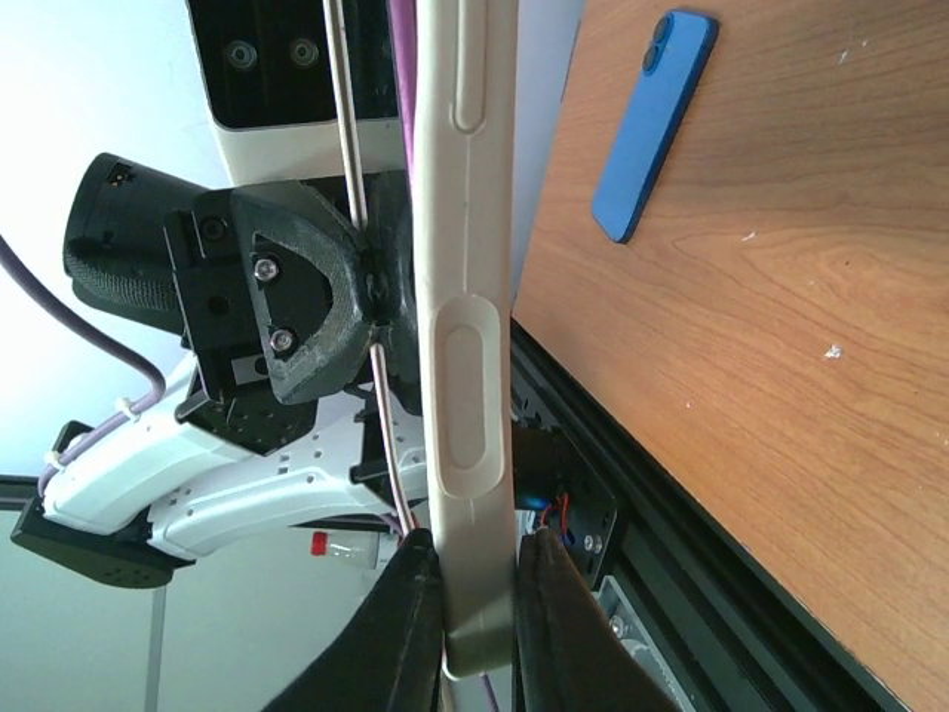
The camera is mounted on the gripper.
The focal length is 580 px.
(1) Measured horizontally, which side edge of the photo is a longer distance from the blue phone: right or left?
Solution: left
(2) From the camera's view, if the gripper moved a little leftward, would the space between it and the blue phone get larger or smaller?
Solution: larger
